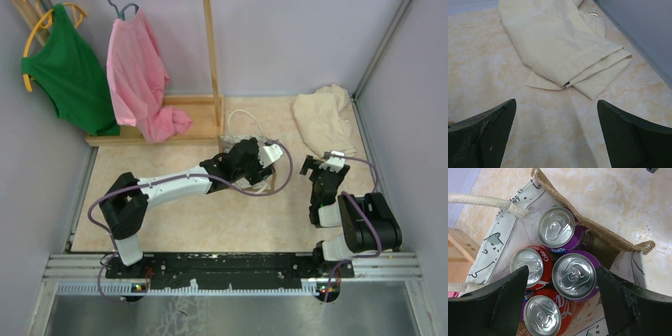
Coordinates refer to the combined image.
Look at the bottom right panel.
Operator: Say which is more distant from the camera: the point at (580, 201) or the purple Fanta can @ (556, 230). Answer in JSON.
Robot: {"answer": "point at (580, 201)"}
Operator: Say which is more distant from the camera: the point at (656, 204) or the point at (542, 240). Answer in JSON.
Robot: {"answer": "point at (656, 204)"}
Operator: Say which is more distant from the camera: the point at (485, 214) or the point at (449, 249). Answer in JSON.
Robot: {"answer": "point at (485, 214)"}
